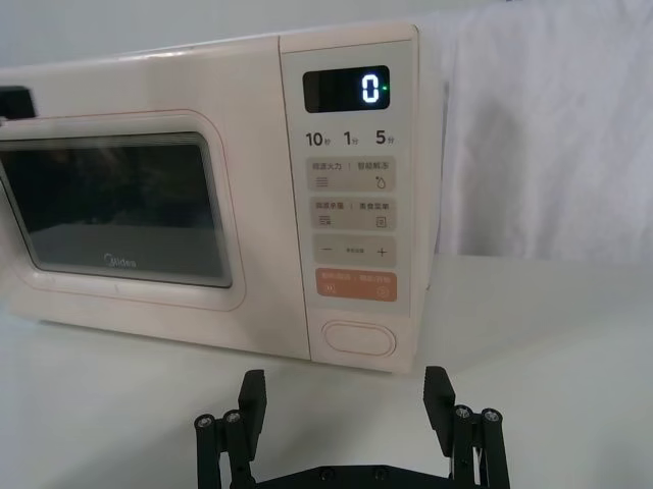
1. Which of the surface at [554, 151] or the orange key at [356, 286] is the shorter distance from the camera?
The orange key at [356, 286].
2. camera to the surface at [379, 226] distance pls
266 millimeters.
3. Compute the depth of the surface at [80, 310] in camera coordinates.
392 millimeters.
4. Which is farther away in this picture, the surface at [462, 294] or the surface at [350, 304]?
The surface at [462, 294].
5. Range to the button at [358, 337]?
305 millimeters.
6. How far off is the button at [358, 337] from the orange key at [356, 286]?
44 millimeters.
7. How far away from the viewer does the surface at [135, 265] sit?
355 millimeters.
